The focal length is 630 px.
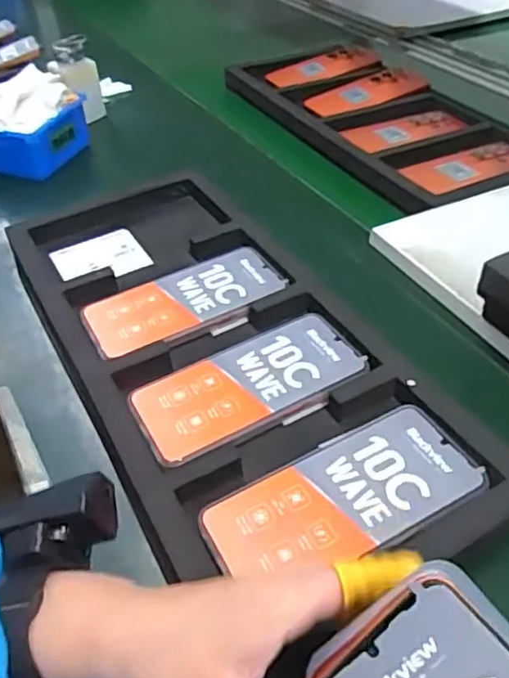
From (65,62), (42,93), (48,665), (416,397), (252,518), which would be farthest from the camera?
(65,62)

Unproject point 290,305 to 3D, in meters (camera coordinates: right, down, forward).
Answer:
(0.031, -0.029, 0.532)

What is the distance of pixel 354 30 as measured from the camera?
1171 mm

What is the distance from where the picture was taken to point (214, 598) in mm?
279

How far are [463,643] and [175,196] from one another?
1.809ft

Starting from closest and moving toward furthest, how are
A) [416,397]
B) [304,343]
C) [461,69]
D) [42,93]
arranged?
[416,397] < [304,343] < [42,93] < [461,69]

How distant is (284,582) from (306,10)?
1.290m

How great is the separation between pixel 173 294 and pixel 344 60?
24.50 inches

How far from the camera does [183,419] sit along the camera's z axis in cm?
45.4

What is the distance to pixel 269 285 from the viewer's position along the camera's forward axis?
0.556 m

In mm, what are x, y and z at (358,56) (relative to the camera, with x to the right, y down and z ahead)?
(164, -446, 974)

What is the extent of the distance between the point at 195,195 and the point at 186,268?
0.429 ft

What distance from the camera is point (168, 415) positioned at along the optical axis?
46.0 cm

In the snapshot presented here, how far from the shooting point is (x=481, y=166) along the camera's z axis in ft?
2.454

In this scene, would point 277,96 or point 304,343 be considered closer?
point 304,343

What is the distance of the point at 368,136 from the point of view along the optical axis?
32.24 inches

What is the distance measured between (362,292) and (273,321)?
109 millimetres

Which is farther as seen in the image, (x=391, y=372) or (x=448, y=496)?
(x=391, y=372)

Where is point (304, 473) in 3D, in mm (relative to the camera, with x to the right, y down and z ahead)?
(33, 87, 417)

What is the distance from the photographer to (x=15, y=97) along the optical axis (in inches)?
28.72

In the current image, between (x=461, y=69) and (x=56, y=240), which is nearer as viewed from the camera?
(x=56, y=240)

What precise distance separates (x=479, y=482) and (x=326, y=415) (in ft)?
0.389

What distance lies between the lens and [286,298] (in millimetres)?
536
